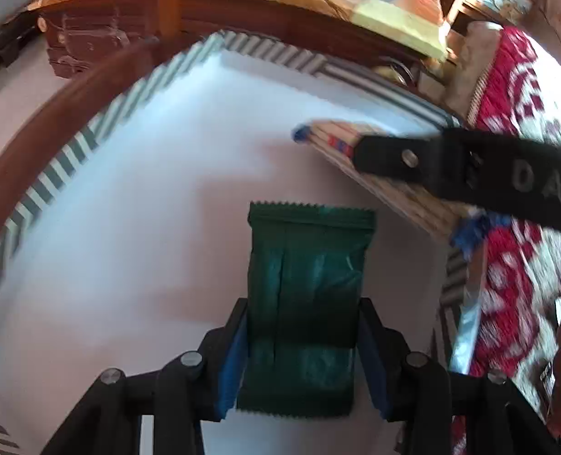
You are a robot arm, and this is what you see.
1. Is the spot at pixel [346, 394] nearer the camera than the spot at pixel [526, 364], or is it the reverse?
the spot at pixel [346, 394]
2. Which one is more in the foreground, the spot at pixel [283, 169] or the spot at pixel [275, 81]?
the spot at pixel [283, 169]
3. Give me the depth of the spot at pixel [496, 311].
0.156 m
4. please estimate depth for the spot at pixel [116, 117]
0.152 m
